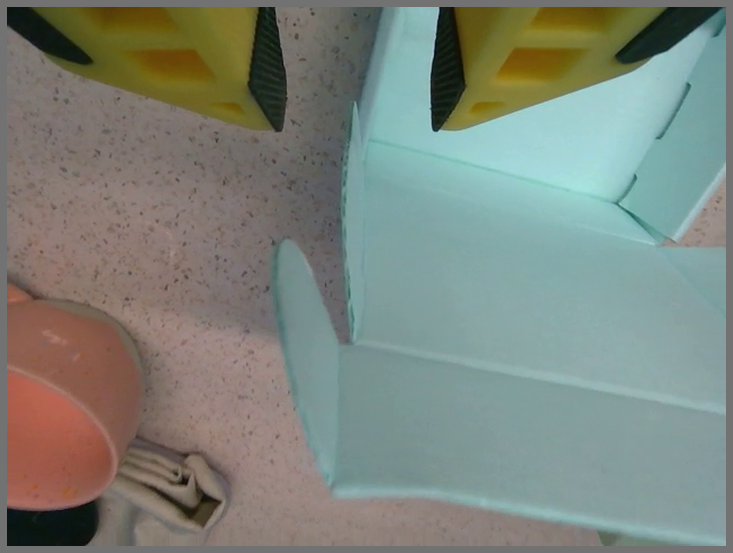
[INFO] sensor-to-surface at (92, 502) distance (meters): 0.346
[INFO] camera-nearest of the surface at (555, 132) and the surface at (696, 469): surface at (696, 469)
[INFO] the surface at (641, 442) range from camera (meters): 0.092
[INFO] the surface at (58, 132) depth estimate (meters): 0.215
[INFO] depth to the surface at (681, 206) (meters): 0.194
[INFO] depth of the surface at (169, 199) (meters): 0.234
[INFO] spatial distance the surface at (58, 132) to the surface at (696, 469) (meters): 0.276
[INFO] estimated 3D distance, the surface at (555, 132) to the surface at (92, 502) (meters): 0.421
